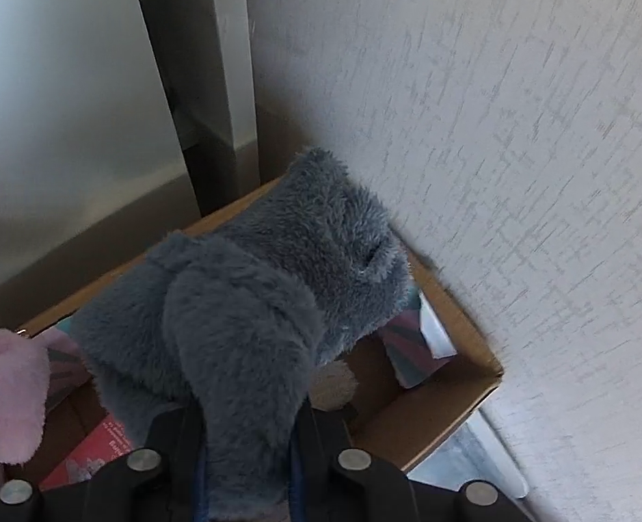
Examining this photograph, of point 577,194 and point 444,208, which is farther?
point 444,208

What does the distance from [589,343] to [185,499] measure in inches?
6.25

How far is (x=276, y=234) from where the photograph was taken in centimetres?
13.1

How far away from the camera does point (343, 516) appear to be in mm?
66

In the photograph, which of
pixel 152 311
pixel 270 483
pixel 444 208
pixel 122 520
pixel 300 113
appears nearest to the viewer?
pixel 122 520

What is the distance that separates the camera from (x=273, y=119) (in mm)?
257

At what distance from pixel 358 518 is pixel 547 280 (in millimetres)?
127

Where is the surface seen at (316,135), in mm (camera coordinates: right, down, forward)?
(-1, -71, 232)

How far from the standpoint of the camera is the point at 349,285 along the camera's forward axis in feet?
0.423

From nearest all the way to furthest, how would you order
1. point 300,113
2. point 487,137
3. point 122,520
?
point 122,520 < point 487,137 < point 300,113

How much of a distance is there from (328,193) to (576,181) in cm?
8.8

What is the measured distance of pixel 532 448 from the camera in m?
0.205

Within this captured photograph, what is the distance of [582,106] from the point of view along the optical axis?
0.339 feet

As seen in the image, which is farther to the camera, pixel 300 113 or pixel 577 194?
pixel 300 113

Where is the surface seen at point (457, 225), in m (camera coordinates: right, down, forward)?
(0.062, -0.016, 0.183)

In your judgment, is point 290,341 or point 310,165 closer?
point 290,341

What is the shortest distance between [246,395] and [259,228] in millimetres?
59

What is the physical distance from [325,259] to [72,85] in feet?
0.529

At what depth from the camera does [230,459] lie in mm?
82

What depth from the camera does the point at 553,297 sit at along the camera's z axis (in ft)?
0.503

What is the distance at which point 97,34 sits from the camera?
0.162 meters

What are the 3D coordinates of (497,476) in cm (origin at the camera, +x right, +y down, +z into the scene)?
(12.3, 13.8, 23.4)

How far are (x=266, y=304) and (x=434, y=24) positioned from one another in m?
0.112
